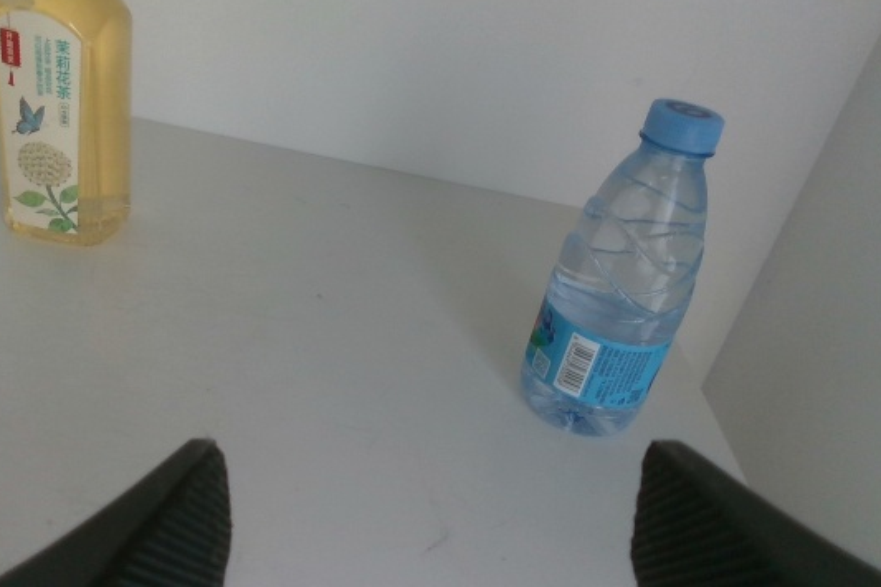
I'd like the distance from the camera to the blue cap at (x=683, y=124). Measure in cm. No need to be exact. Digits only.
32

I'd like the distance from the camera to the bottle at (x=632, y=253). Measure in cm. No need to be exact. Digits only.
34

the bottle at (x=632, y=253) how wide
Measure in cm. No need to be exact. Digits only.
6

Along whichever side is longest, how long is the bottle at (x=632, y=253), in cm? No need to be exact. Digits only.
17

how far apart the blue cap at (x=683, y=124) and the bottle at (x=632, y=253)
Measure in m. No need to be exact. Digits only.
0.06

